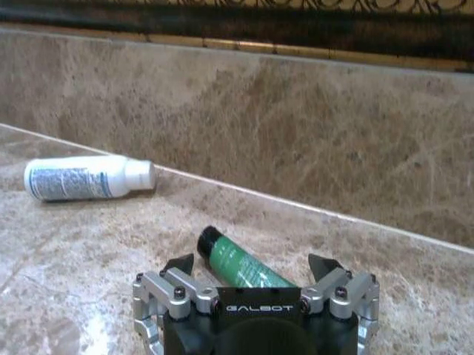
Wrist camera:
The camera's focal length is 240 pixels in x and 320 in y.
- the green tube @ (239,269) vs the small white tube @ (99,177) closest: The green tube
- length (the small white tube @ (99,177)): 14.2 cm
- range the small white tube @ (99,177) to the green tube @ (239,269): 18.4 cm
